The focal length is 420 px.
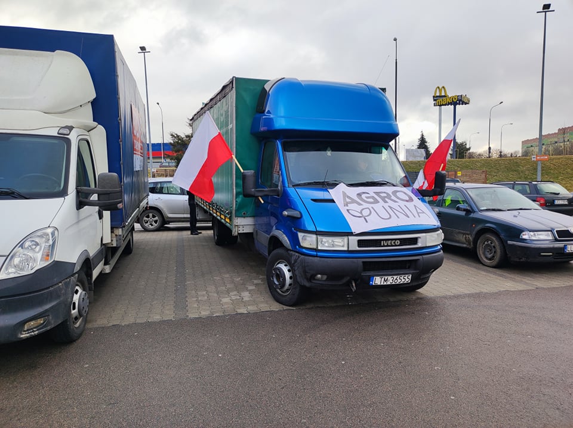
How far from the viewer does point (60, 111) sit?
4.68 m

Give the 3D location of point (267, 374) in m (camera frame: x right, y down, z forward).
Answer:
(-0.17, 1.41, 3.66)

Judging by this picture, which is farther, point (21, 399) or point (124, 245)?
point (124, 245)

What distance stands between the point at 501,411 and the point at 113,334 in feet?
12.5

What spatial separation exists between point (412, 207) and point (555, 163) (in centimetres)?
4767

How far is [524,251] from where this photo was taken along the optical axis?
286 inches

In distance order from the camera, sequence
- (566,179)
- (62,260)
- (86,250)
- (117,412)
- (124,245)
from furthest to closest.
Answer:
(566,179), (124,245), (86,250), (62,260), (117,412)

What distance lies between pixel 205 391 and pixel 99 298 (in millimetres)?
3296

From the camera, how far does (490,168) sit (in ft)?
150

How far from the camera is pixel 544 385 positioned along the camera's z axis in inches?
137

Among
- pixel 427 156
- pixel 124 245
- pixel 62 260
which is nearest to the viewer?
pixel 62 260

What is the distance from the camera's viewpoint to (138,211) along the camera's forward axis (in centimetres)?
875

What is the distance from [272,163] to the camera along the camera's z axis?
20.0 ft

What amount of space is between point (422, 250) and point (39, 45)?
17.8ft

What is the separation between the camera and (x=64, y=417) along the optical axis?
3006 mm

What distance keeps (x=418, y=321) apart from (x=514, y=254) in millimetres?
3502

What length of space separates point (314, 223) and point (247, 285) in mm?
2311

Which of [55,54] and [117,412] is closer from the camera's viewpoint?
[117,412]

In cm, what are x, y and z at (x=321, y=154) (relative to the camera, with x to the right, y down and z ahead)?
(49, -85, 588)

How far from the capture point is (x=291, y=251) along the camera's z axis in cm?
518

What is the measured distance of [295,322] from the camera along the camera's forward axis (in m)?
4.93

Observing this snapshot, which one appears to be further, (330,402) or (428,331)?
(428,331)

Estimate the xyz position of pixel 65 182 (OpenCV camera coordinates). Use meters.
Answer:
(-2.20, -0.32, 4.14)
